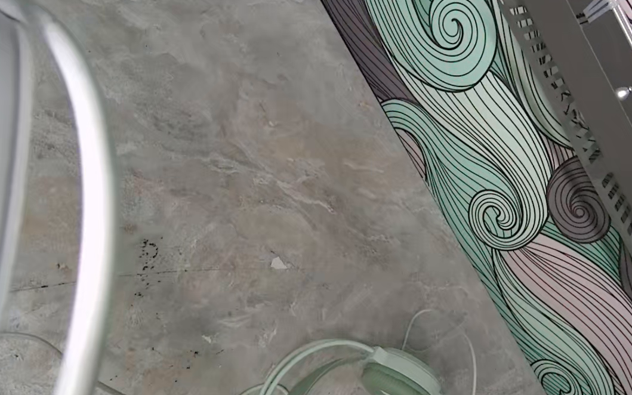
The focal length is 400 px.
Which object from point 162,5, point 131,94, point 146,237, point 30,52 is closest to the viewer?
point 30,52

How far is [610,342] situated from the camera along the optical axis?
565 millimetres

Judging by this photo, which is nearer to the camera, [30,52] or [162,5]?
[30,52]

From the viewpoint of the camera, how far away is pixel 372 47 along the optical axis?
734 mm

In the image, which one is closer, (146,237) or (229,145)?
(146,237)

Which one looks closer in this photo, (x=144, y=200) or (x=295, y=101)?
(x=144, y=200)

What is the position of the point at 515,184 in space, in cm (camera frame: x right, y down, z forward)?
(32.9, -2.0, 60.8)

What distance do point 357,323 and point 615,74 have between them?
17.80 inches

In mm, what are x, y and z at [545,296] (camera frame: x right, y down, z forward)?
(402, 166, 632)

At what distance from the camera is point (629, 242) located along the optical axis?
0.36 m

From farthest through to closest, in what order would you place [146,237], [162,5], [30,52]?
[162,5] → [146,237] → [30,52]

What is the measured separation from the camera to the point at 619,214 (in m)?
0.35

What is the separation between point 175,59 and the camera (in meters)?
0.59

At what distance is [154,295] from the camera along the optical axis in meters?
0.49

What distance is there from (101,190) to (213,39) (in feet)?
1.88

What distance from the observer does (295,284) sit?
554 mm

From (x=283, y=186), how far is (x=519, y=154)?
364 mm

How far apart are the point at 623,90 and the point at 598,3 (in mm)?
120

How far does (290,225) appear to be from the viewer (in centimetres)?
58.1

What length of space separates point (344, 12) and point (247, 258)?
0.46 metres

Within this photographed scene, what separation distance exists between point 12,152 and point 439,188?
68.6 cm

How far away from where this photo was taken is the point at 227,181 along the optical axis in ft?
1.85

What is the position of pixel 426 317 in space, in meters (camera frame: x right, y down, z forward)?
(0.179, 0.181, 0.624)
